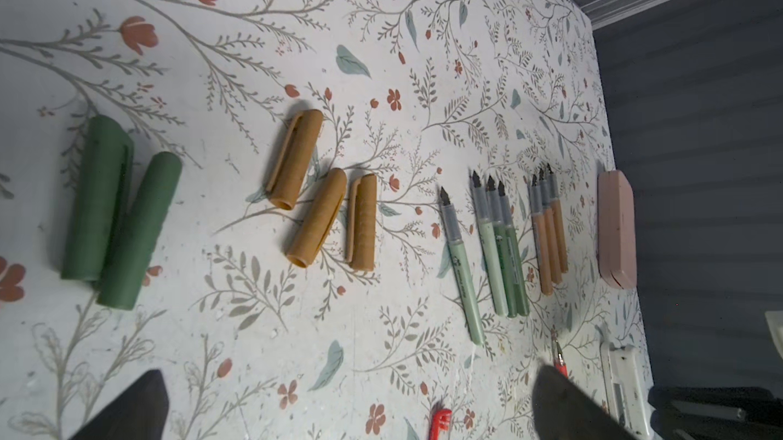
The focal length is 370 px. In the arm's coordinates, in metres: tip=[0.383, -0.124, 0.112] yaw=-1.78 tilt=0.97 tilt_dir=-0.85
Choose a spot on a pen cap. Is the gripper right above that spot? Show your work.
Pen cap: pixel (316, 226)
Spot straight below the gripper: (207, 341)
Offset right in the image ≈ 0.050 m
Offset up in the image ≈ 0.050 m
Image right, in the arm's axes = (cos(yaw), sin(yaw)) = (cos(-1.78), sin(-1.78)) = (-0.208, -0.978)
Image up, in the arm's axes = (-sin(yaw), cos(yaw)) = (0.978, -0.208)
Move = offset right × image right + offset up × image up = 0.050 × (-0.208, -0.978) + 0.050 × (0.978, -0.208) = (0.038, -0.059) m
Goal = tip + move = (0.383, -0.124) + (0.038, -0.059) = (0.421, -0.183) m
Length of the move = √(0.038² + (-0.059)²) = 0.070 m
Lined up (within 0.02 m)? 0.070 ≥ 0.02, so no
